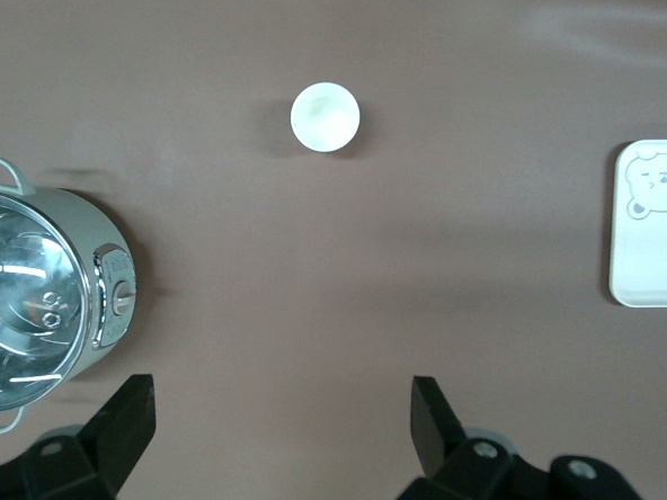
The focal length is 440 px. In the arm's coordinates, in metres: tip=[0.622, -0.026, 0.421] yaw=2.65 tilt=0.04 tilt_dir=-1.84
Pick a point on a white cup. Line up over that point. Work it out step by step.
White cup: at (325, 110)
Spot straight below the gripper: (306, 265)
Offset right in the picture ≈ 0.026 m
Offset up in the picture ≈ 0.192 m
Picture right, in the arm's axes = (cos(yaw), sin(yaw)) = (cos(2.65), sin(2.65)) = (-0.882, 0.472)
Picture up, in the arm's axes = (-sin(yaw), cos(yaw)) = (-0.472, -0.882)
Move = offset right × picture right + offset up × picture up = 0.026 × (-0.882, 0.472) + 0.192 × (-0.472, -0.882) = (-0.114, -0.157) m
Target = tip + move = (0.622, -0.026) + (-0.114, -0.157) = (0.508, -0.183) m
Length of the move = √((-0.114)² + (-0.157)²) = 0.194 m
Lined up already (within 0.02 m)? 0.194 ≥ 0.02, so no
